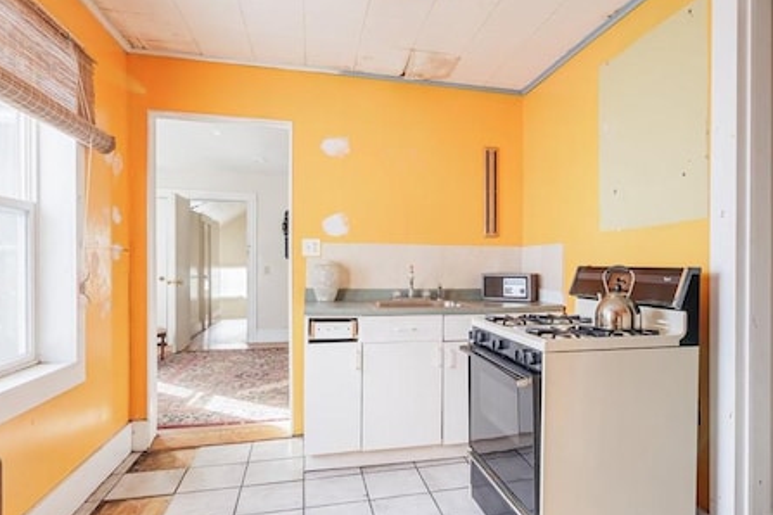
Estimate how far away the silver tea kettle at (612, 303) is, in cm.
188.7
